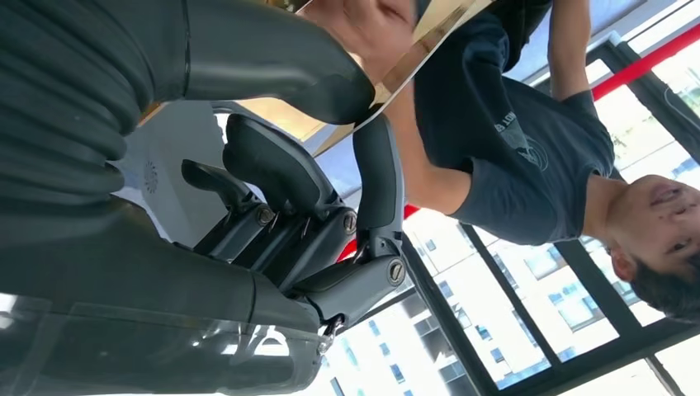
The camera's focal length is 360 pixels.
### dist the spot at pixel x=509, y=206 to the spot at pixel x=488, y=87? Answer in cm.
19.5

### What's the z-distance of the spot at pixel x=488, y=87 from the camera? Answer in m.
0.551

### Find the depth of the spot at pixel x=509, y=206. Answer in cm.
48.9

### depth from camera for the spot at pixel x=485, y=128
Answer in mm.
524

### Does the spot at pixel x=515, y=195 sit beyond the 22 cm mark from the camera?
Yes.

